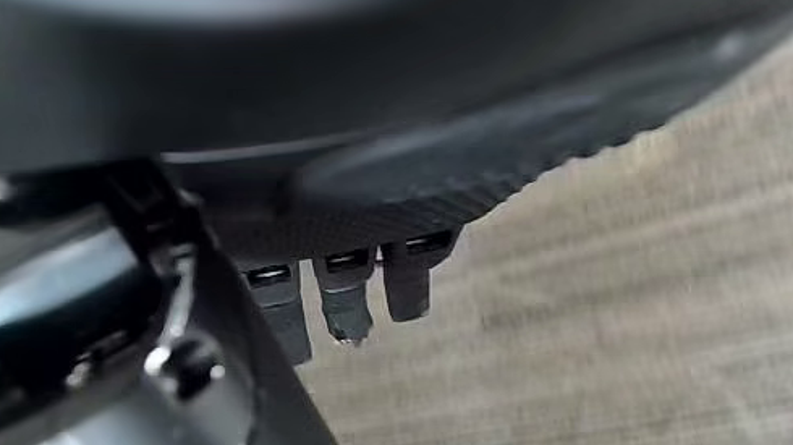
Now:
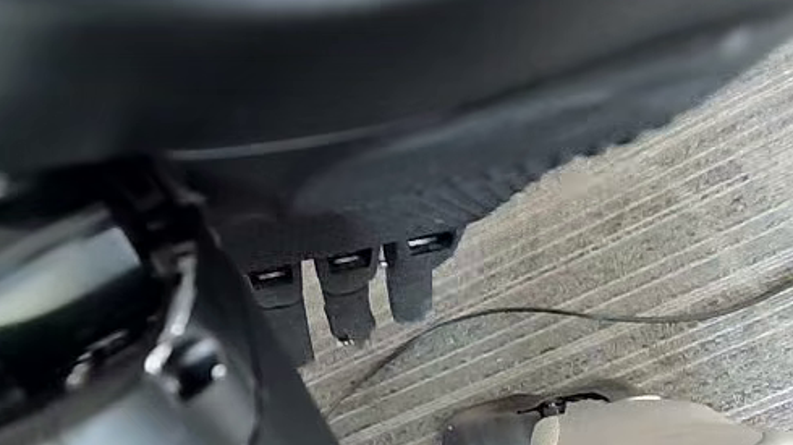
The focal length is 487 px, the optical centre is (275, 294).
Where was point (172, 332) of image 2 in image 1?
moved
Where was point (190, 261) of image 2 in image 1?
on the gripper
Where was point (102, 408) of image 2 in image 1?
moved
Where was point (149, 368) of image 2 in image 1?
moved
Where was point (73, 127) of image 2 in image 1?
on the gripper
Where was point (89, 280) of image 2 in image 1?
moved
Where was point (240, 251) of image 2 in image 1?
on the gripper
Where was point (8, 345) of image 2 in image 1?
on the gripper
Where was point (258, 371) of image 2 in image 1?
on the gripper
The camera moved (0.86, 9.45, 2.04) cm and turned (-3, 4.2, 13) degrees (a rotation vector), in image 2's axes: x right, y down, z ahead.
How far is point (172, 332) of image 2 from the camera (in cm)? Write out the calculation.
Match in image 1: it moved, so can't triangulate
Estimated depth ≈ 5.9 cm
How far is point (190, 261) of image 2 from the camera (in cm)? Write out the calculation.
Match in image 1: it moves with the camera, so can't triangulate
Estimated depth ≈ 6.4 cm
